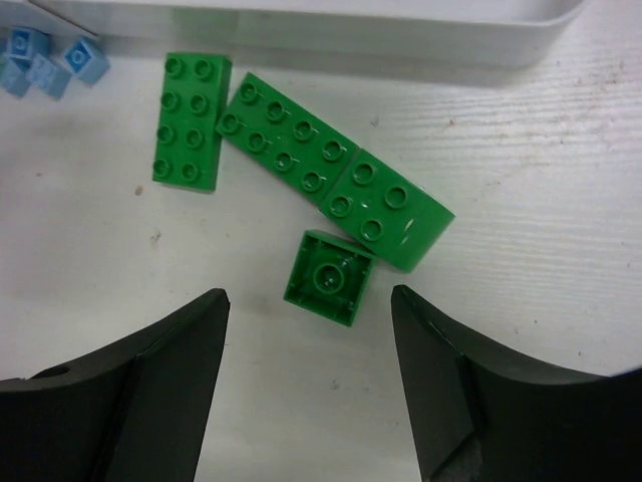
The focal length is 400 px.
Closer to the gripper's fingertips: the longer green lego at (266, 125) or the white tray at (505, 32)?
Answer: the longer green lego
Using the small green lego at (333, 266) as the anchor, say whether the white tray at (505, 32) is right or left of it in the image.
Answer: right
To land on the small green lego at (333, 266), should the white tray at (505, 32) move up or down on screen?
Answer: down
